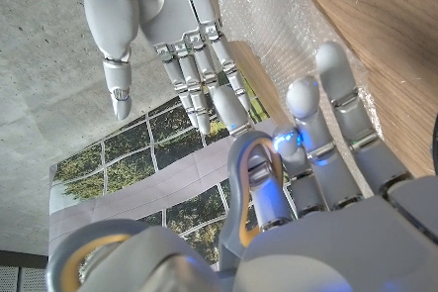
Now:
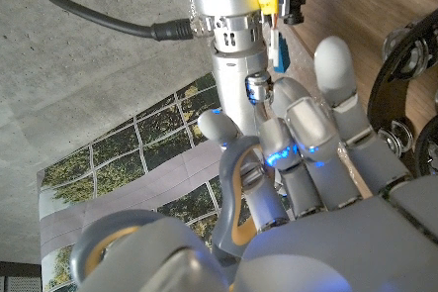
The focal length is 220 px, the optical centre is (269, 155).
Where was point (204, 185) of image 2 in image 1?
[214, 187]
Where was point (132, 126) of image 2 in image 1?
[144, 123]
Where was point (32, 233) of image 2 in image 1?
[45, 225]
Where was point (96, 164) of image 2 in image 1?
[107, 161]
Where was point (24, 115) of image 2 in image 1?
[38, 109]
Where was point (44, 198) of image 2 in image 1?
[55, 193]
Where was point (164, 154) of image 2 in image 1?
[175, 153]
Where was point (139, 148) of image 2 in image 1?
[150, 146]
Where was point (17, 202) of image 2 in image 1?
[31, 195]
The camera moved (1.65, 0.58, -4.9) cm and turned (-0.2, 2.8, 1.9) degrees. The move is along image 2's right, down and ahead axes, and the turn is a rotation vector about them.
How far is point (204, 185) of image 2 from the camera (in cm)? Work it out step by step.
Same point in image 1: (214, 187)
Lens distortion: small
Corrected for the turn = (214, 187) rotated by (0.2, -2.8, -1.9) degrees = (204, 189)
Disparity in y = 189 - 185 = 4 px, too small to triangulate
Depth ≈ 80.2 cm
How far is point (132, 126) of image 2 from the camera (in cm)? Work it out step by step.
Same point in image 1: (144, 123)
Lens distortion: small
Corrected for the turn = (144, 123) rotated by (0.2, -2.8, -1.9) degrees = (128, 126)
Disparity in x = 128 - 132 = -4 px, too small to triangulate
Depth ≈ 96.4 cm
